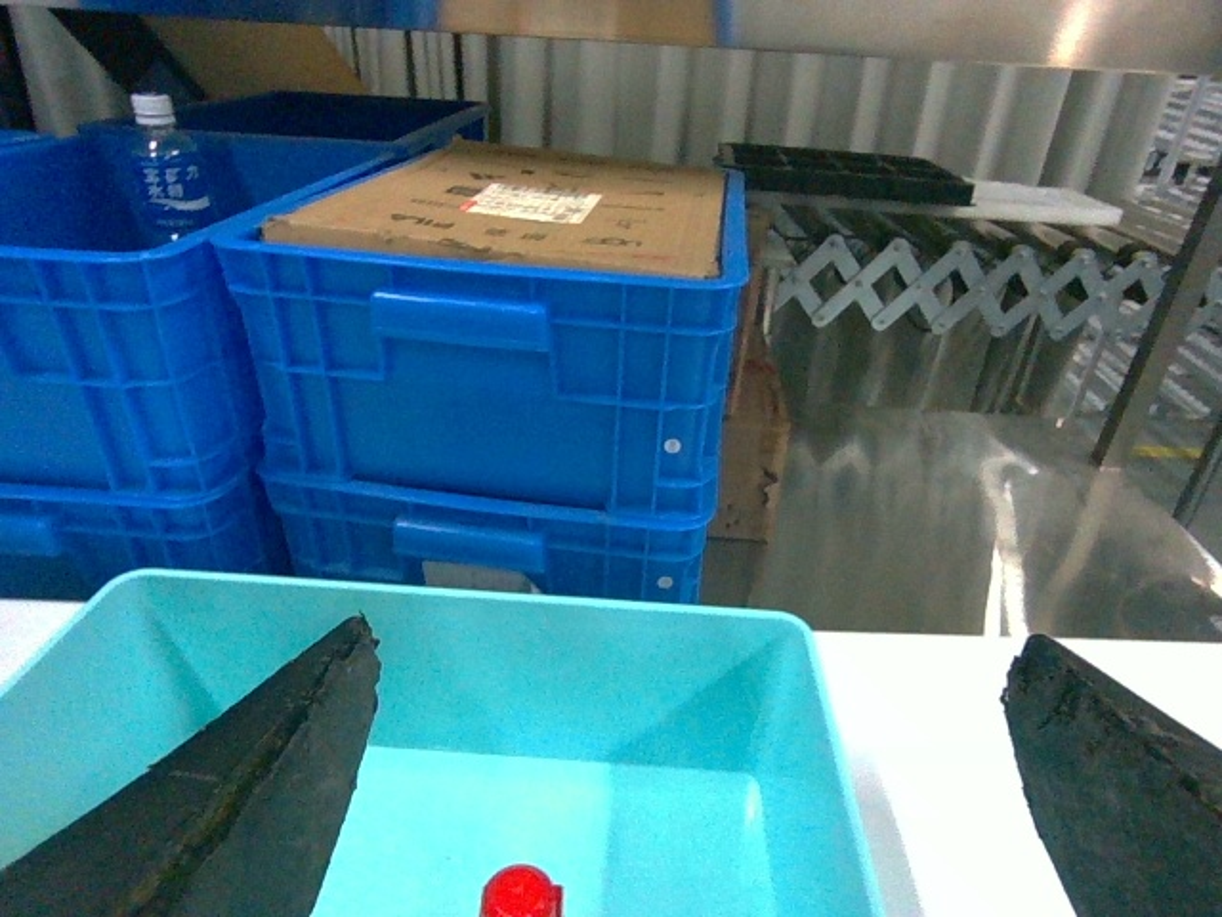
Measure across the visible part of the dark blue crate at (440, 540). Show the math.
True span ≈ 30.0 cm
Edges: (281, 520), (700, 574)
Apparent span = √((700 − 281)² + (574 − 520)²) = 422 px
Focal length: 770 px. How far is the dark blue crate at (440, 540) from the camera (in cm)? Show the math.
Distance from the camera = focal length × true span ÷ apparent span = 770 × 30.0 ÷ 422 = 54.7 cm
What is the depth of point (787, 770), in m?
0.335
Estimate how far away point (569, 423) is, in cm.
47.9
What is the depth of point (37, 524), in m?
0.496
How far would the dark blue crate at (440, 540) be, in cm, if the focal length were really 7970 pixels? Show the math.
Distance from the camera = focal length × true span ÷ apparent span = 7970 × 30.0 ÷ 422 = 566.6 cm
